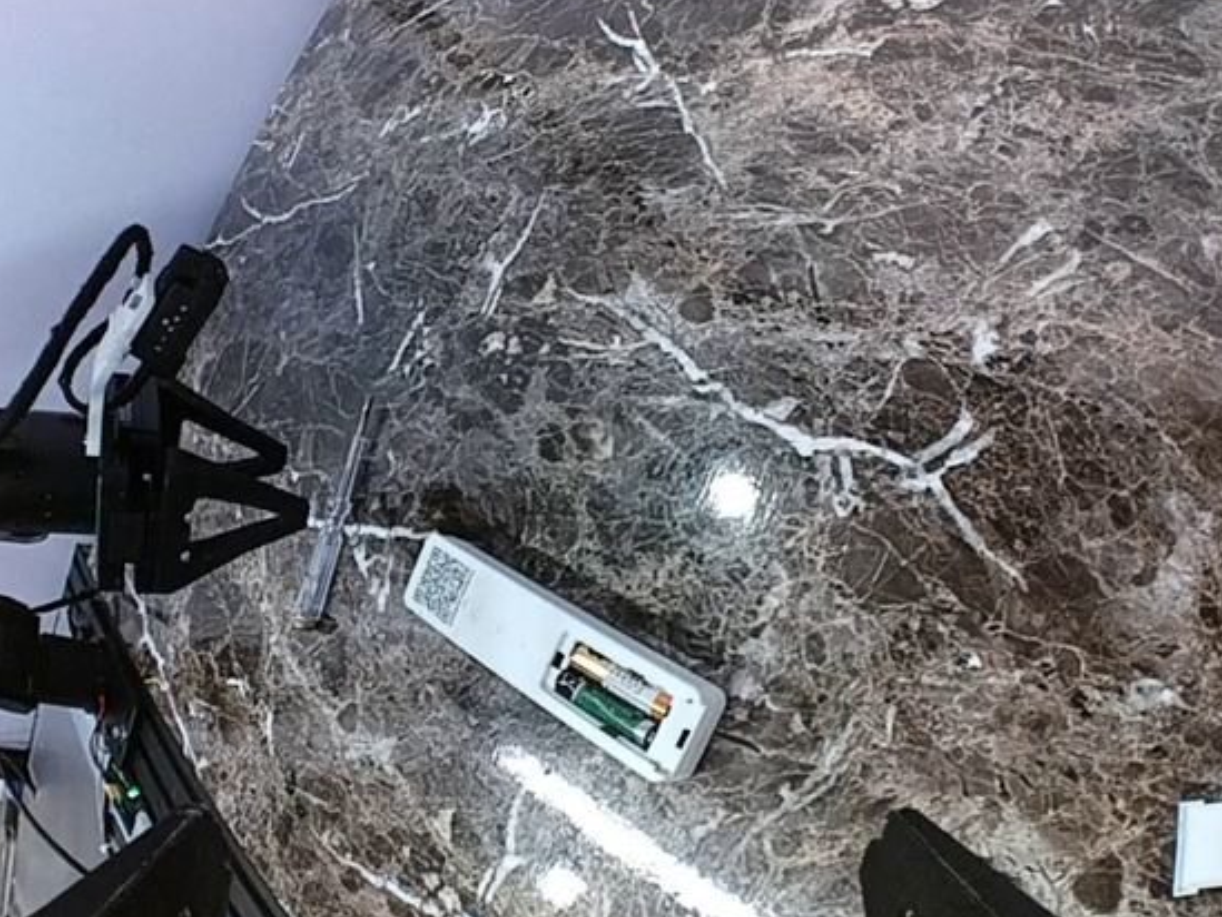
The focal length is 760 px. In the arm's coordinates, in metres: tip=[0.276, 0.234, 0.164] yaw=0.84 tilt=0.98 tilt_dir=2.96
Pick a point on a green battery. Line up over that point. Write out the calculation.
Green battery: pixel (590, 697)
Where the gripper would land: (862, 779)
Gap right in the image ≈ -0.089 m
Gap up in the image ≈ 0.032 m
Image right, in the arm's axes = (cos(yaw), sin(yaw)) = (cos(0.84), sin(0.84)) = (0.667, 0.745)
Image up, in the arm's axes = (-sin(yaw), cos(yaw)) = (-0.745, 0.667)
Move = gap right * image right + gap up * image up = -0.089 * (0.667, 0.745) + 0.032 * (-0.745, 0.667) = (-0.083, -0.045) m
New position = tip + move = (0.276, 0.234) + (-0.083, -0.045) = (0.193, 0.189) m
Length of the move = sqrt((-0.083)^2 + (-0.045)^2) = 0.094 m
Lined up before moving (within 0.02 m)? 0.094 >= 0.02, so no
